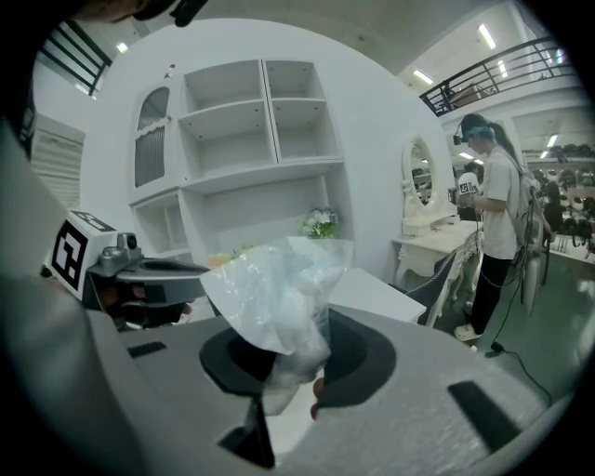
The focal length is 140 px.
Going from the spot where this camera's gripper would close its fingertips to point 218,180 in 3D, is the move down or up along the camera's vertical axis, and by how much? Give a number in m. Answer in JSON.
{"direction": "up", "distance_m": 0.273}

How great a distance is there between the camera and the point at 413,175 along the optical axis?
1.004 metres

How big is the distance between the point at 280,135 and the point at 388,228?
1004mm

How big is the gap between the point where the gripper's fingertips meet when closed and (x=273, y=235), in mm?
715

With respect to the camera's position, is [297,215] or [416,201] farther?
[416,201]

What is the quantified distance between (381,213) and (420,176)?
0.722 metres

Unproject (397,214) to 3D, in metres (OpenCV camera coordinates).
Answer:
(0.792, -0.159, 0.991)

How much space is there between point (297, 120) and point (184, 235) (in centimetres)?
92.2

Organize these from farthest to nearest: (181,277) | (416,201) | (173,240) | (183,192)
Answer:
(416,201)
(173,240)
(183,192)
(181,277)

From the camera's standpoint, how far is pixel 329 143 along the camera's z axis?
2.011ft

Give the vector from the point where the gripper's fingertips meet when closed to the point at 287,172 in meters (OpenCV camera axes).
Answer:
(-0.048, -0.345, 0.523)

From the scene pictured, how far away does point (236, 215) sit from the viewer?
2.440ft

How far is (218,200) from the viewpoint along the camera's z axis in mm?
708

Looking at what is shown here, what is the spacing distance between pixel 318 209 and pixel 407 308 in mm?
564

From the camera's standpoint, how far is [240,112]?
496 millimetres

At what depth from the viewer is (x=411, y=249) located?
86.0 cm

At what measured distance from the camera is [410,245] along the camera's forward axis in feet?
2.835

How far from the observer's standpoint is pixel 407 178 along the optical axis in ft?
3.078

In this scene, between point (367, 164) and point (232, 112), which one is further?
point (367, 164)

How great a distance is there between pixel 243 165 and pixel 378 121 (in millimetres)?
1081

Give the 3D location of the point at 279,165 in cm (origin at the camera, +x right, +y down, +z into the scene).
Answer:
(-8.0, -27.2, 52.2)

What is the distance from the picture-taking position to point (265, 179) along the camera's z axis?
68.7 centimetres

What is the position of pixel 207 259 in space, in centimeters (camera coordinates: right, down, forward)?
(-43.3, 12.2, 58.7)

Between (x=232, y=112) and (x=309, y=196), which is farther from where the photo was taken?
(x=309, y=196)

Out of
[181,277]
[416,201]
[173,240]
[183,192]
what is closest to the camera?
[181,277]

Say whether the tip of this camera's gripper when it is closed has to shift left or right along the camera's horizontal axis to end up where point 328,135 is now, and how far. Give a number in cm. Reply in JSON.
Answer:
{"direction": "right", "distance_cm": 15.1}

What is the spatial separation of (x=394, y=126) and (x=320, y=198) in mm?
982
